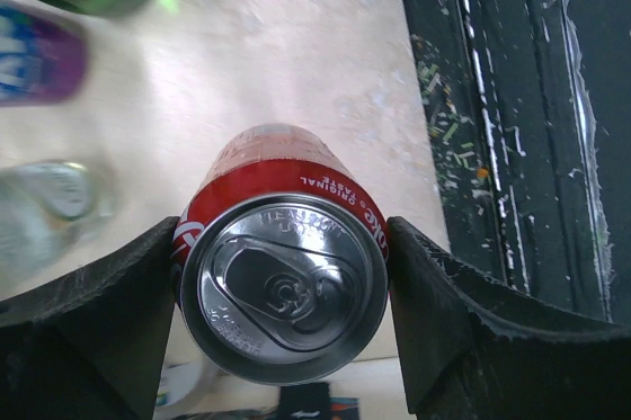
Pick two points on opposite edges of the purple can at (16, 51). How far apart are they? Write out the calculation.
Actual span ≈ 5.7 cm
Opposite edges: (16, 3), (16, 104)
Span in pixels = 104 - 3 = 101 px
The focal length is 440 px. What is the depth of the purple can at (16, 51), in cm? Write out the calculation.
Distance = focal length · actual span / span in pixels = 440 · 5.7 / 101 = 24.8 cm
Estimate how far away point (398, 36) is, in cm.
30.0
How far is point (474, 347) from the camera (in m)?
0.067
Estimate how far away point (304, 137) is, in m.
0.169
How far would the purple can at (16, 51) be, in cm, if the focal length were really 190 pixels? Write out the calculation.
Distance = focal length · actual span / span in pixels = 190 · 5.7 / 101 = 10.7 cm
